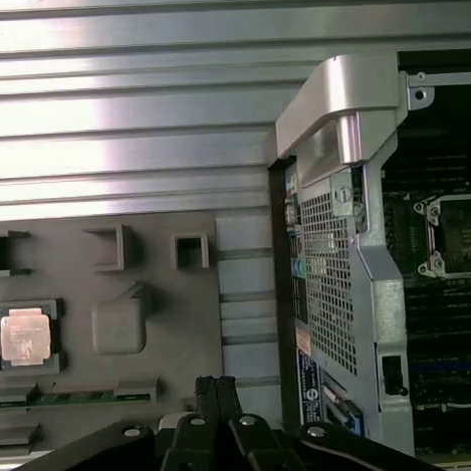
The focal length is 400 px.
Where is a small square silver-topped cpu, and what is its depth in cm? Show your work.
Pixel: (25, 329)
Edge pixels: (25, 308), (25, 365)
Size in the image = 365 - 308 = 57 px
Actual size ≈ 4.9 cm
Distance = focal length × actual size / size in the image = 400 × 4.9 / 57 = 34.4 cm
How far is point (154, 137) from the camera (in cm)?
37.3
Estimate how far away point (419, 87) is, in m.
0.209
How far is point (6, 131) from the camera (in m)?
0.371
